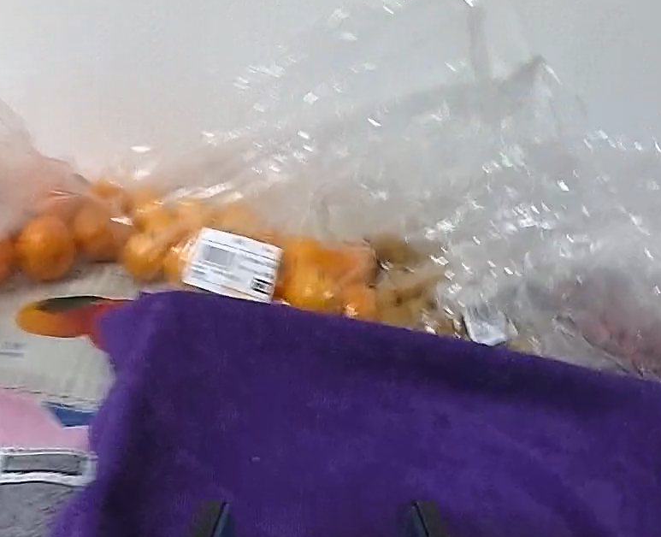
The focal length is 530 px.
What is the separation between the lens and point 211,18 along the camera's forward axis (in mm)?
336

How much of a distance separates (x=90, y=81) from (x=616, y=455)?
0.43 m

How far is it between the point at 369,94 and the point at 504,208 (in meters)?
0.11

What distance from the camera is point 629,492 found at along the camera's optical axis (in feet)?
0.81

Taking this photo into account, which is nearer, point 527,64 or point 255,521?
point 255,521

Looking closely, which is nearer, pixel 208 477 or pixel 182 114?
pixel 208 477

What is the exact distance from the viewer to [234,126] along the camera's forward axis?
307mm

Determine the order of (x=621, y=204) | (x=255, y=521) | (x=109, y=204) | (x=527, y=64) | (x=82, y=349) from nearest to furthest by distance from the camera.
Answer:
(x=255, y=521) → (x=82, y=349) → (x=621, y=204) → (x=109, y=204) → (x=527, y=64)

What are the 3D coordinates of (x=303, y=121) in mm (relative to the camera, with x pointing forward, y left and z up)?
(311, 15, 90)

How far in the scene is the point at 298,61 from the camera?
291 mm

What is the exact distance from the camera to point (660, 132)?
39.8cm

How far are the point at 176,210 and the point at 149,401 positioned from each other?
15.8cm

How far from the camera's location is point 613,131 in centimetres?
39.7

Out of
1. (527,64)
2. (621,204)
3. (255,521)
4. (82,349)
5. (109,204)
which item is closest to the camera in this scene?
(255,521)

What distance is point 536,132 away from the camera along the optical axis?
0.35 metres

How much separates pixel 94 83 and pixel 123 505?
0.31 meters

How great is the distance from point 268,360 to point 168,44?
242 mm

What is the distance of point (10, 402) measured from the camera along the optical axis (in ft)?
0.68

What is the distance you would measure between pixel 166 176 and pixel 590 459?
1.010 ft

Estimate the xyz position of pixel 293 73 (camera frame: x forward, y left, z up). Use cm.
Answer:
(29.5, 2.1, 11.6)

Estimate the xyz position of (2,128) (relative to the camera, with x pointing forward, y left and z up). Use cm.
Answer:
(23.6, 17.2, 8.4)

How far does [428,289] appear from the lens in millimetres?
319

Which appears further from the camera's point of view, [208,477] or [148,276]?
[148,276]
